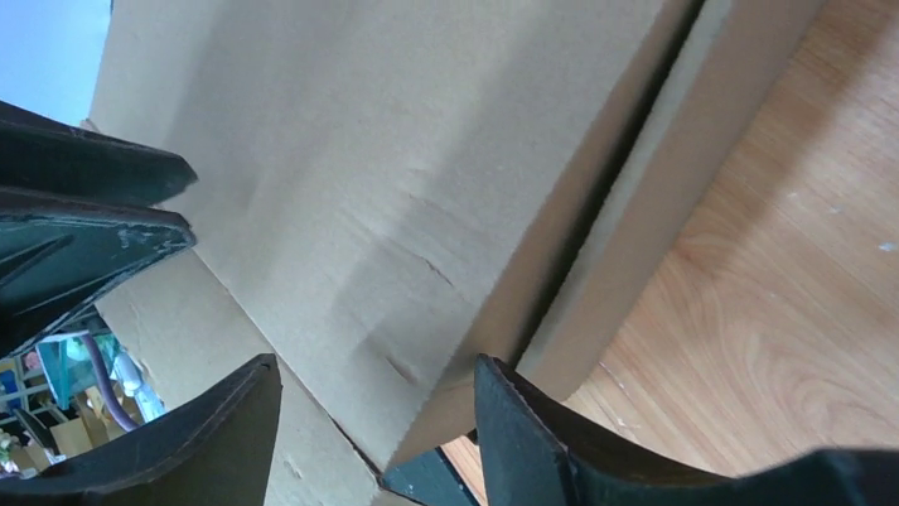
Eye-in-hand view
How far ahead, along the approach direction, is the cardboard seen at 748,32 from the gripper fingers? (in m) Reply in plain English.

About 0.039 m, forward only.

To center the gripper on the cardboard seen at 748,32, go left or right? Reply in plain English.

Right, no doubt.

